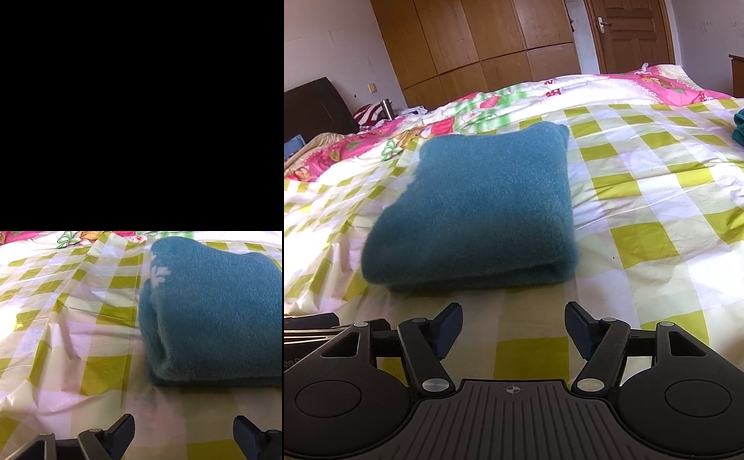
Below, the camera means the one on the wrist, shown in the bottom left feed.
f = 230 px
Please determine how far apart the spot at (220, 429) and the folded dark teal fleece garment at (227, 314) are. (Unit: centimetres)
approx. 11.5 cm

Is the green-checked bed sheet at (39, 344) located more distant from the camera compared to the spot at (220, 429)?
yes

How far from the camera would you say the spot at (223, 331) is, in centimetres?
approx. 20.1 cm

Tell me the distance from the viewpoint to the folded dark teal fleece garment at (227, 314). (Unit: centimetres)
approx. 21.9 cm

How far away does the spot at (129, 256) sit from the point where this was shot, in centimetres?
approx. 50.8 cm

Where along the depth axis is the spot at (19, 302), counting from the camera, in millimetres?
approx. 390 mm

